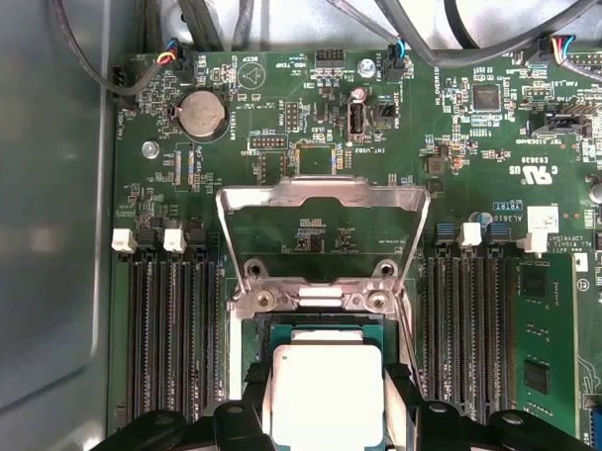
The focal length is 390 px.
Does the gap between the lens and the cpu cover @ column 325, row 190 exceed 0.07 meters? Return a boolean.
True

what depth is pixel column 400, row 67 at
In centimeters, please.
16.1 centimeters

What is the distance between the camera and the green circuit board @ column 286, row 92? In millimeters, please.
172 millimeters

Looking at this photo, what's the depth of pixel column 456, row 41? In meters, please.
0.180 meters

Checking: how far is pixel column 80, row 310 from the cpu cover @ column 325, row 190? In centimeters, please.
10.8 centimeters

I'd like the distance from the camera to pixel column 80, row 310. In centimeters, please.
15.2 centimeters

